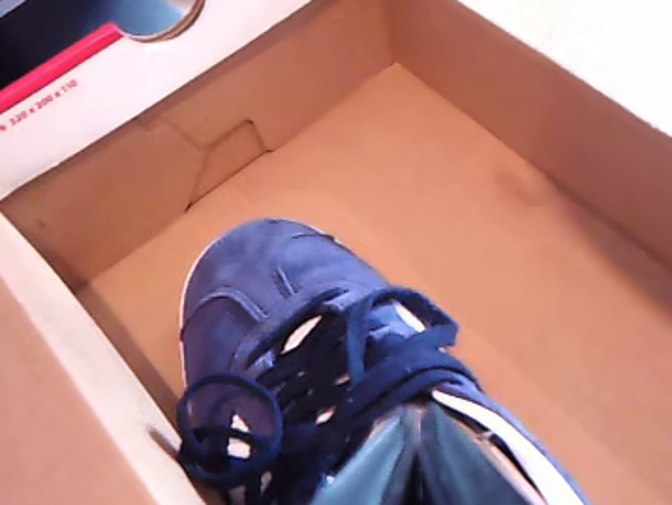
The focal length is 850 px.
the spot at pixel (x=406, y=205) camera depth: 40.2 cm.
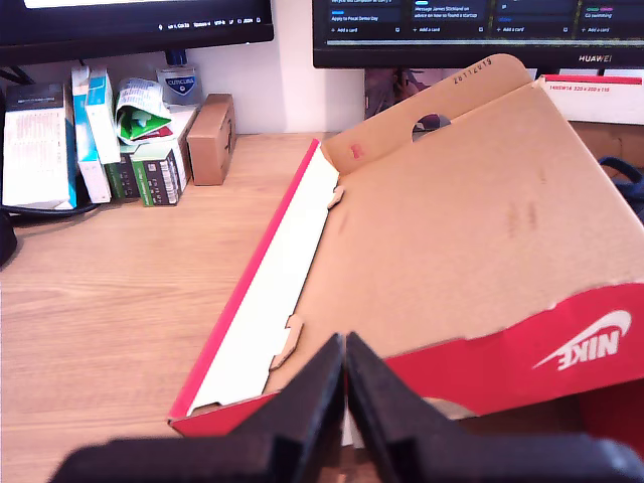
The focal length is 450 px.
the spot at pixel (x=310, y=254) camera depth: 35.1 cm.
